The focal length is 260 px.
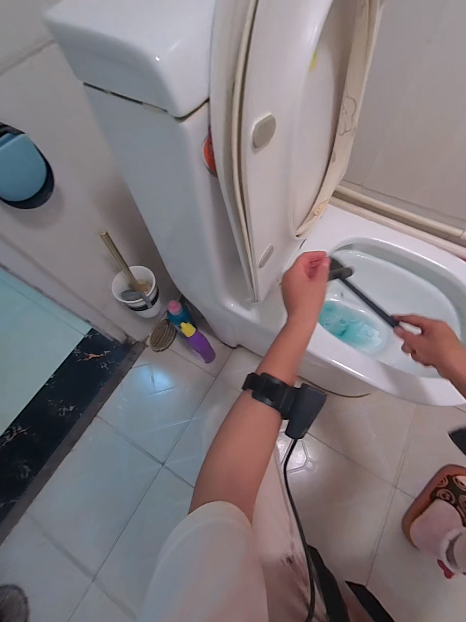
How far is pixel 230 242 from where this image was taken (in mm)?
357

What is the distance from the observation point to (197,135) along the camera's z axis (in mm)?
243

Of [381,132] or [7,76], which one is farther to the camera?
[381,132]

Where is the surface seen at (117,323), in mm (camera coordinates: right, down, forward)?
(-345, 36, 782)

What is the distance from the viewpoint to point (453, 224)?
2.480 feet

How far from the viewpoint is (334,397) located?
0.81 meters

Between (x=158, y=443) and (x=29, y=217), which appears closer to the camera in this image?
(x=29, y=217)

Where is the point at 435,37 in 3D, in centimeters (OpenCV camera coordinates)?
(39.3, -52.9, 50.6)

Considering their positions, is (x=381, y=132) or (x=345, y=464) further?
(x=345, y=464)

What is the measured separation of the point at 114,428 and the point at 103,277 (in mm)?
476

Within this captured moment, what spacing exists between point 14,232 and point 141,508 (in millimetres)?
759

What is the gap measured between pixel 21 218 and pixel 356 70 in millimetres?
554

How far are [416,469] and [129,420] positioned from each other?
0.86 meters

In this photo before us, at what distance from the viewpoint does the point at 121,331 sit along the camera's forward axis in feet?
2.73

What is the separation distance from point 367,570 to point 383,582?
37 mm

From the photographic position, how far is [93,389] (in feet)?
2.67

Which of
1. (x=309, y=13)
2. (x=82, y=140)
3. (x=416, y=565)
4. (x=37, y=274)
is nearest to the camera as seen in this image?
(x=309, y=13)

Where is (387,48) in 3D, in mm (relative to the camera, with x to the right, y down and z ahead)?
(322, -547, 546)

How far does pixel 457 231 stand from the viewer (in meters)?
0.76

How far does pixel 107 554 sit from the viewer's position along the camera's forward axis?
0.69m

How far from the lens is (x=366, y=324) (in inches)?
27.69

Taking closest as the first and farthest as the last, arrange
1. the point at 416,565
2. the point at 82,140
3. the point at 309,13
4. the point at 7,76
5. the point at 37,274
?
the point at 309,13, the point at 7,76, the point at 82,140, the point at 37,274, the point at 416,565

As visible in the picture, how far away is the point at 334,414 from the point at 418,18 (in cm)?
92.5
